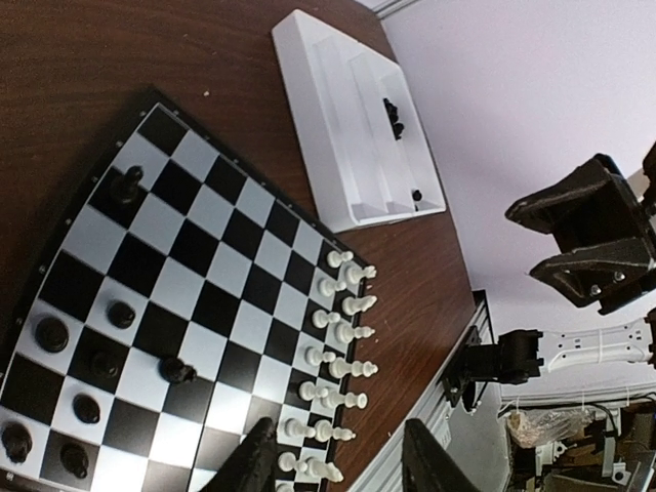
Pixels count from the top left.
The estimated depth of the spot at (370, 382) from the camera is 37 cm.
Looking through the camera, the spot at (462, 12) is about 60 cm away.
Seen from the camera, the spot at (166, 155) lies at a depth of 22 cm.
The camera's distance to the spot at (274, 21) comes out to 36 cm.
